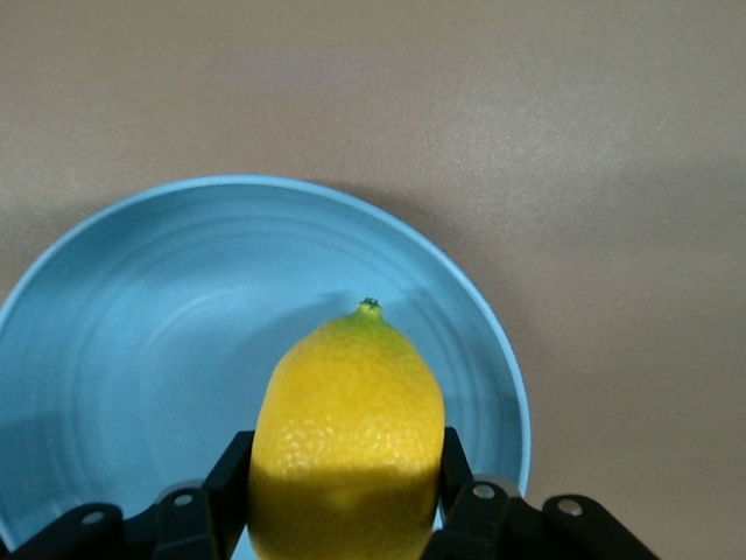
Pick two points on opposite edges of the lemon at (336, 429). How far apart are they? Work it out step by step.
Physical span ≈ 5.6 cm
Edges: (255, 429), (443, 429)
Span in the image = 443 - 255 = 188 px
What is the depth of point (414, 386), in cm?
13.4
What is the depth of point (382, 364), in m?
0.134
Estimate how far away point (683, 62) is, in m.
0.165
